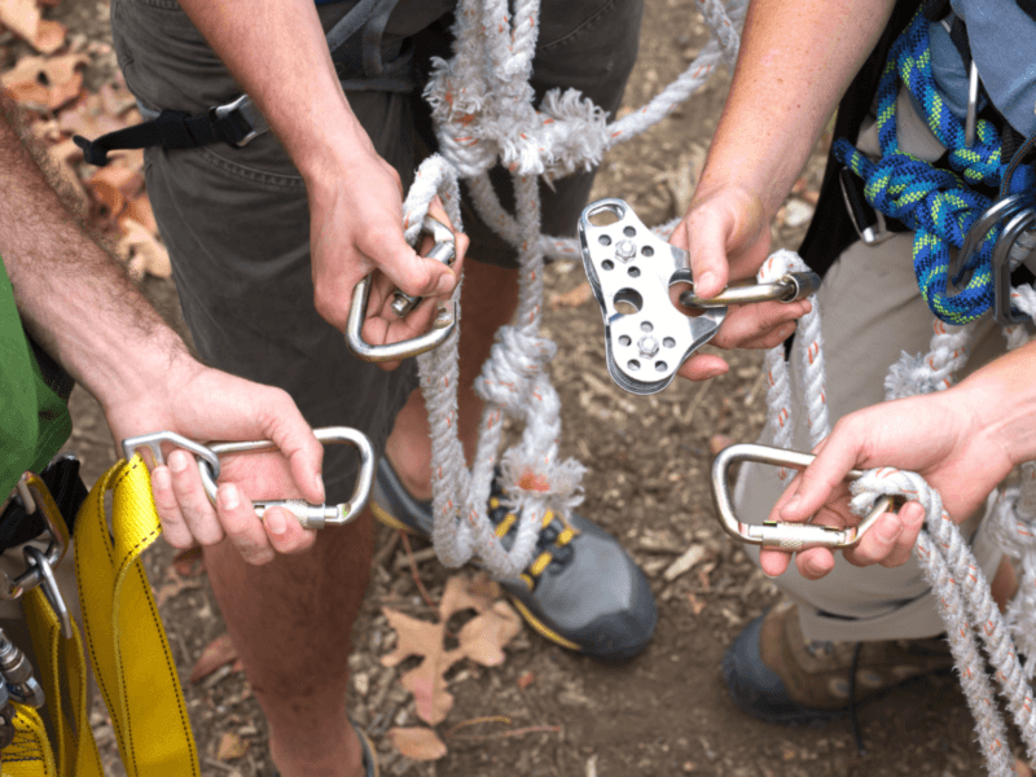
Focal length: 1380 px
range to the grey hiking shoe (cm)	124
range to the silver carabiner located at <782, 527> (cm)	79
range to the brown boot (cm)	115
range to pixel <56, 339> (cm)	82
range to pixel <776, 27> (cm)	89
